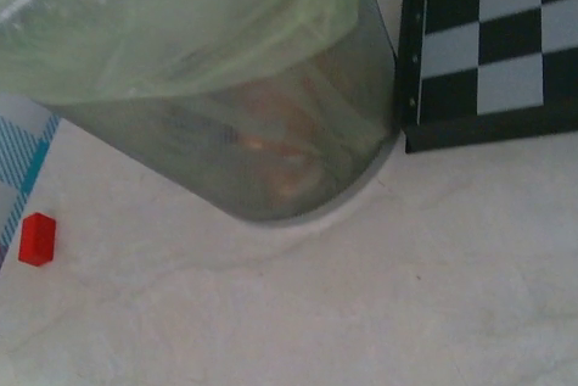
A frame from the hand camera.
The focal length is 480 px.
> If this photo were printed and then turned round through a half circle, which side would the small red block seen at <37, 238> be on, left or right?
right
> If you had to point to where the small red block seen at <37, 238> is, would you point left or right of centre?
left
